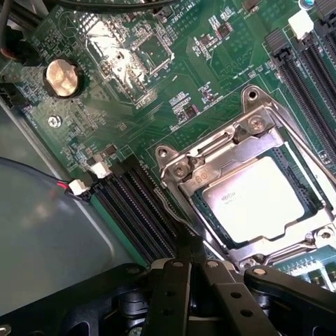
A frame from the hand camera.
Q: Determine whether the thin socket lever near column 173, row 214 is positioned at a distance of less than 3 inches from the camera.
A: no
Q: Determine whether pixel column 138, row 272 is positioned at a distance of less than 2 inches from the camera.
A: no
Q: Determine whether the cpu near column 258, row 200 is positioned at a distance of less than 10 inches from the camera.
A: yes
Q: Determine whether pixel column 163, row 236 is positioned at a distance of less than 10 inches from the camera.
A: yes
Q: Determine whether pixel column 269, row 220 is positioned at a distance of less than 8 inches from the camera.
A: yes
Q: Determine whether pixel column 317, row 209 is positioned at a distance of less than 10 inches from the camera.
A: yes
